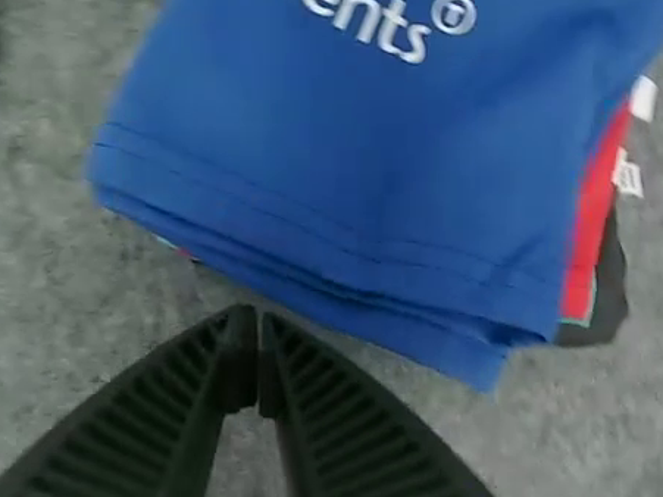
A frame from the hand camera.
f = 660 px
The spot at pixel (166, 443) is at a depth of 9.4 centimetres.
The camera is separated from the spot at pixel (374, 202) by 19.3 centimetres.
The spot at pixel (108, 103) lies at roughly 23.5 centimetres from the camera.
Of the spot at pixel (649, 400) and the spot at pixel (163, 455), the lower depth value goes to the spot at pixel (163, 455).
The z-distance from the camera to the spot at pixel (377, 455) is 9.4 centimetres.
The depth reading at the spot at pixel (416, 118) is 20.2 centimetres.
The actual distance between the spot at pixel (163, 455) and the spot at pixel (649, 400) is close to 24.8 centimetres.
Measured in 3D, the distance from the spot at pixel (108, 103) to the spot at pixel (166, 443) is 17.1 centimetres.
